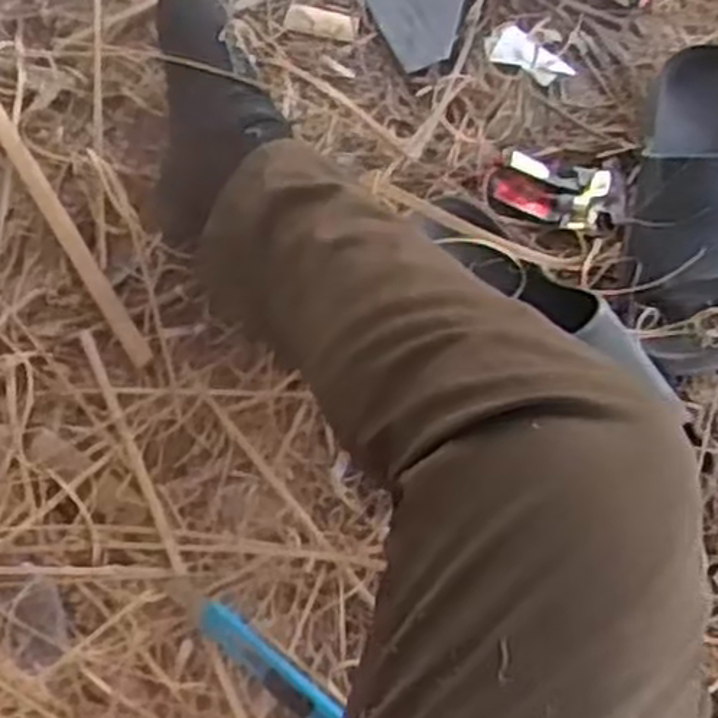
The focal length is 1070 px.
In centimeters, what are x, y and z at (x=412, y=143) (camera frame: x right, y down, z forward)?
(4.2, -16.8, 83.2)

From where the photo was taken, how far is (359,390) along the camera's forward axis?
600 millimetres

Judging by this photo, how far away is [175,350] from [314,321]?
0.173 meters

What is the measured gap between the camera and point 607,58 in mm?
865

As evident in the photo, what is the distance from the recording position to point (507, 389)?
0.512 meters

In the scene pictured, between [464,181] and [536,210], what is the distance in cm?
6.0

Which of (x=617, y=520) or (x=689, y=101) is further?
(x=689, y=101)

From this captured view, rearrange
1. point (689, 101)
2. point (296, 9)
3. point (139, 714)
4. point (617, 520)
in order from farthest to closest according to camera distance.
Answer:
point (296, 9) → point (689, 101) → point (139, 714) → point (617, 520)

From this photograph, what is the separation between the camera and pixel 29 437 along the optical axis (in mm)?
767

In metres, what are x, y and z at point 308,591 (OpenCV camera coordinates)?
(-0.034, 0.159, 0.740)

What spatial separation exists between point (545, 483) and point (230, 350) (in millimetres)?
386

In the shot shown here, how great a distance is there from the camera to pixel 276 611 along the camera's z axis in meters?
0.746

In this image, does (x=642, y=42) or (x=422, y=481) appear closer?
(x=422, y=481)

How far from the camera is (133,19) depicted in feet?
2.892

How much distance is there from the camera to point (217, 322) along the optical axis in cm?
80.5

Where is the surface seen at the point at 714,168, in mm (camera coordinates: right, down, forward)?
(247, -133, 734)

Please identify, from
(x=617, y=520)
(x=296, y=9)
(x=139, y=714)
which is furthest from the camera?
(x=296, y=9)

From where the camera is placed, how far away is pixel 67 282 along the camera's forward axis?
821 millimetres

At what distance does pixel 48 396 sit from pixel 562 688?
18.83 inches

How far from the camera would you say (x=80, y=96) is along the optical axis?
0.857m

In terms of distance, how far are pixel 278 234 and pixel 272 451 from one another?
0.166m

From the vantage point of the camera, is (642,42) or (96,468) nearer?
(96,468)

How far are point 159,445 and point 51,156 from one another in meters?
0.253
